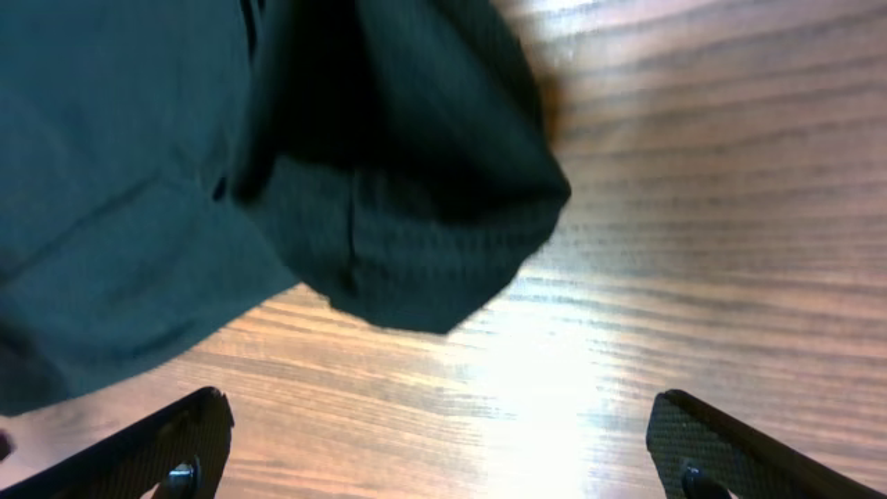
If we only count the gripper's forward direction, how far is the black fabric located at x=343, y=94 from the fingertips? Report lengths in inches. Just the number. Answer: 4.6
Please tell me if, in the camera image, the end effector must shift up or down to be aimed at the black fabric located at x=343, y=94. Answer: up
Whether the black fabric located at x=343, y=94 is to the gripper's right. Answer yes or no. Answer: no
